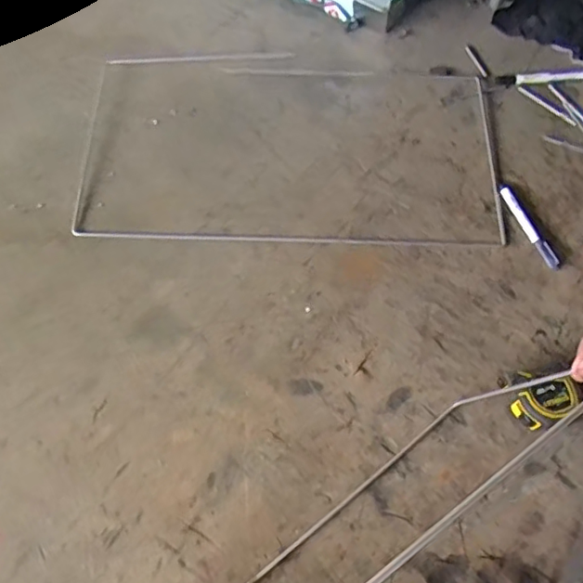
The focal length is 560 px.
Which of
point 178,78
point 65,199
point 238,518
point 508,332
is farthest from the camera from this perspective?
point 178,78

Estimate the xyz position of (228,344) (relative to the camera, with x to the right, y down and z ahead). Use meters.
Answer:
(-0.073, 0.062, 0.650)

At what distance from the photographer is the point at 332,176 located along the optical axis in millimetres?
756

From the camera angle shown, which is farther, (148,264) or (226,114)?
(226,114)

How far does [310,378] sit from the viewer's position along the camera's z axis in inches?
24.98

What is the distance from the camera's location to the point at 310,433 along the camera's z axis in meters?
0.608

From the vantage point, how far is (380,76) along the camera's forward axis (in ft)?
2.747

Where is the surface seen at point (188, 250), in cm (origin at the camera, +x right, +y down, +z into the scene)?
(-12.8, -5.1, 69.6)

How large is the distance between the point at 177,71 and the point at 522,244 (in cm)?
54.7

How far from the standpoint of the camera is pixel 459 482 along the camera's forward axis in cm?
58.9

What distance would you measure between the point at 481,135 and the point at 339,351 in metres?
0.386

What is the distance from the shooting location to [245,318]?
2.182ft

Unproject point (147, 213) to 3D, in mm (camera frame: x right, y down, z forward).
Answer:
(-189, -103, 733)

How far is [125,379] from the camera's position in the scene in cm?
63.0

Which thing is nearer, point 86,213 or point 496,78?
point 86,213

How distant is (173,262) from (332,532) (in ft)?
1.183

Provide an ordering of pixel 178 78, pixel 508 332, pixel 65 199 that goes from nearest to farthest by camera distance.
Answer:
pixel 508 332, pixel 65 199, pixel 178 78

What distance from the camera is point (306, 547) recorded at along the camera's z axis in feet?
1.836

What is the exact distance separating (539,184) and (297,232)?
343 mm

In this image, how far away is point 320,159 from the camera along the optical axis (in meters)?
0.769

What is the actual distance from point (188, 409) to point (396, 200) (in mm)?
380

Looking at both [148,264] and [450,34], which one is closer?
[148,264]

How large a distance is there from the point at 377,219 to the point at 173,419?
1.174 feet
